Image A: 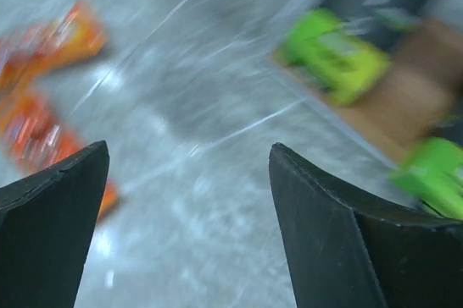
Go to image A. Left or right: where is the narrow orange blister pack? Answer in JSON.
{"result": "left"}
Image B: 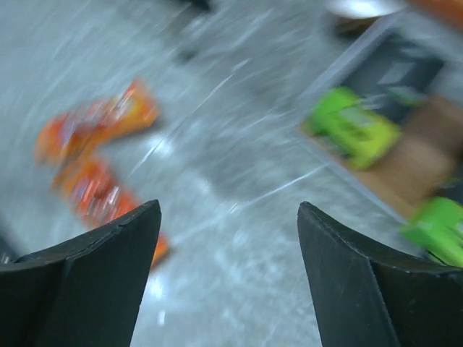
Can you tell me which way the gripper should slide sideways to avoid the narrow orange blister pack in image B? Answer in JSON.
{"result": "right"}
